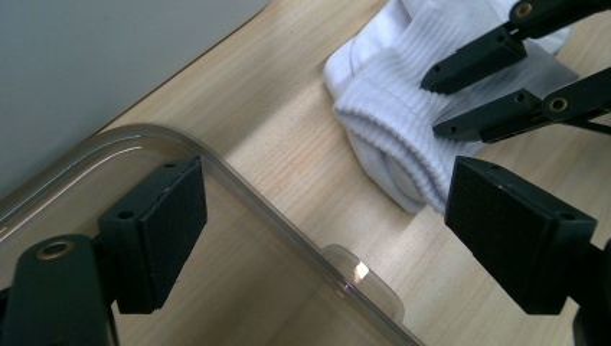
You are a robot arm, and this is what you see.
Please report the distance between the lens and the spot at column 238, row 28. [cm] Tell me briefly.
The spot at column 238, row 28 sits about 15.3 cm away.

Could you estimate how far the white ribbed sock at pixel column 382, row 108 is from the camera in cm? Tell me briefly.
Its depth is about 12.8 cm.

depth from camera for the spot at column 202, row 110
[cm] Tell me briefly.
I'd estimate 13.9 cm.

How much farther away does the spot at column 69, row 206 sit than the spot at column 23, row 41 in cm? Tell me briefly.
Roughly 4.6 cm farther from the camera.

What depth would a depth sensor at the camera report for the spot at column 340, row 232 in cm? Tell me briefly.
Somewhere near 13.7 cm.

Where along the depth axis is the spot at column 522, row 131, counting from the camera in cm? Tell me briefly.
12.4 cm or so.

